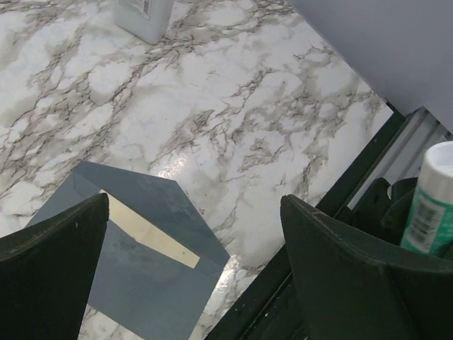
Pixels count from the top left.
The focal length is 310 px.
**How far is the letter laterally from where the fingertips are? Answer in mm.**
left: 57

**The distance from the gripper fingertips to the envelope is what? Answer in mm.**
240

**What's the z-distance of the letter from the camera? Answer in mm.**
367

